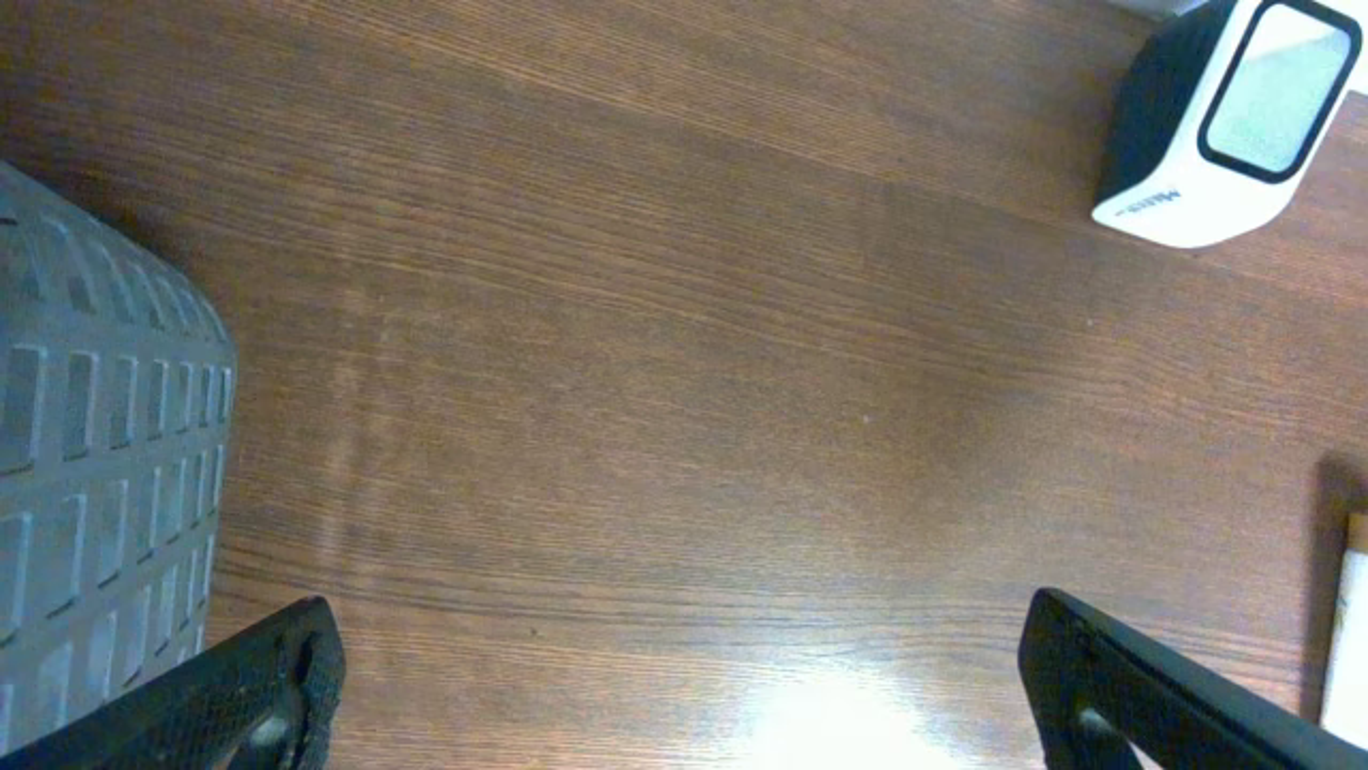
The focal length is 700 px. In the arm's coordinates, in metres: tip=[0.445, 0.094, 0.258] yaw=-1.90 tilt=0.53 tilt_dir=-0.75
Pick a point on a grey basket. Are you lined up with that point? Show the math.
Grey basket: pixel (116, 345)
Where the gripper would land: (563, 461)
Gap right in the picture: about -0.131 m
Gap up in the picture: about 0.045 m
Picture right, in the arm's axes = (cos(yaw), sin(yaw)) = (cos(-1.90), sin(-1.90)) = (-0.323, -0.946)
Picture up, in the arm's axes = (-sin(yaw), cos(yaw)) = (0.946, -0.323)
Move = gap right * picture right + gap up * picture up = -0.131 * (-0.323, -0.946) + 0.045 * (0.946, -0.323) = (0.085, 0.109) m
New position = tip + move = (0.445, 0.094) + (0.085, 0.109) = (0.530, 0.203) m
Distance to move = sqrt(0.085^2 + 0.109^2) = 0.138 m
Lined up (within 0.02 m)? 0.138 >= 0.02, so no
